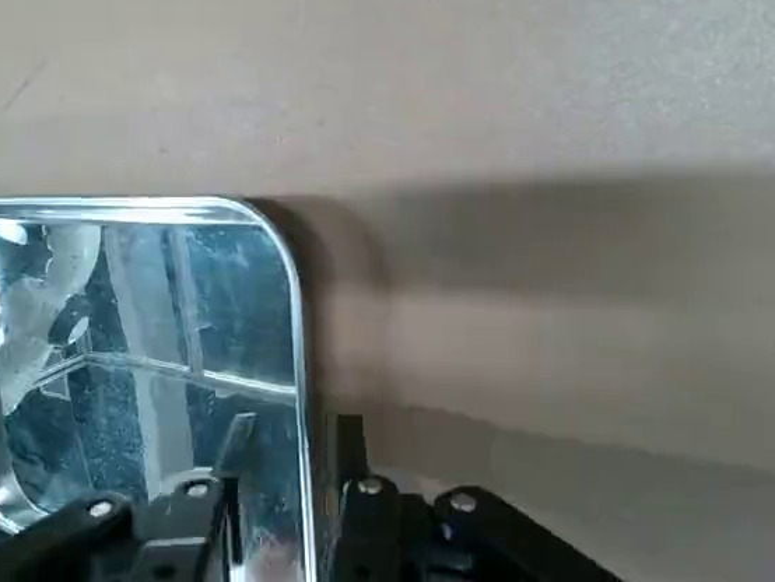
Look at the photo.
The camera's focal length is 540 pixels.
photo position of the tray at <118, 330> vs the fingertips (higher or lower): higher
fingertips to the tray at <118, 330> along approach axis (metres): 0.07
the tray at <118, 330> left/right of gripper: left
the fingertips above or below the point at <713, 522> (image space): above
